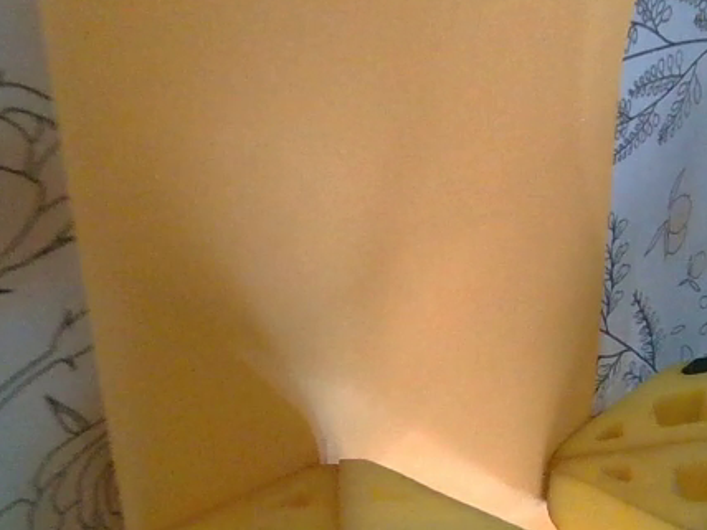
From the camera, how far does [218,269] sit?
0.07 m

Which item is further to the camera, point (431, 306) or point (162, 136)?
point (431, 306)

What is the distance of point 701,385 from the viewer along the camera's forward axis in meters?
0.14

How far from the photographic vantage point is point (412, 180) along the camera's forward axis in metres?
0.09

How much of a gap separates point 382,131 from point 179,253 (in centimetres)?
3.1

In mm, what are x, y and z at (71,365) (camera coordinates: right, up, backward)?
(-29, -10, -65)

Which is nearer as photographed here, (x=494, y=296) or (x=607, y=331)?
(x=494, y=296)

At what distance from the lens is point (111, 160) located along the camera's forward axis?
6.2 cm

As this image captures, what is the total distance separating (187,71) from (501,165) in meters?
0.05

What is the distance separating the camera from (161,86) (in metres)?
0.06

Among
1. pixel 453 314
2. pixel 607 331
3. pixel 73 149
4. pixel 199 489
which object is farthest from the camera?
pixel 607 331

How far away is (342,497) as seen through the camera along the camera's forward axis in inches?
3.09

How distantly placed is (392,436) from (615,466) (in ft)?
0.17

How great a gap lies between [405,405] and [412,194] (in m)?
0.03

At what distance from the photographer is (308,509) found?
0.08m

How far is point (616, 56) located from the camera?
0.11 meters

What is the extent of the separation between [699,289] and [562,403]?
55 millimetres

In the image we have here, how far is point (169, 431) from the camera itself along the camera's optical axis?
0.244ft

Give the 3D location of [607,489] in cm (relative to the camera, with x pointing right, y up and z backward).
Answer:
(4.6, -4.1, -12.0)

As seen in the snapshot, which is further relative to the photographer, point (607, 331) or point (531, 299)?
point (607, 331)

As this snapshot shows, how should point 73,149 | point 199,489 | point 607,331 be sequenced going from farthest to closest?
point 607,331 → point 199,489 → point 73,149

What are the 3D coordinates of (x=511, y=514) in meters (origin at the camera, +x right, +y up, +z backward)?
(0.031, -0.050, -0.129)

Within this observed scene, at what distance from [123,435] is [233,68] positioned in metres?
0.04
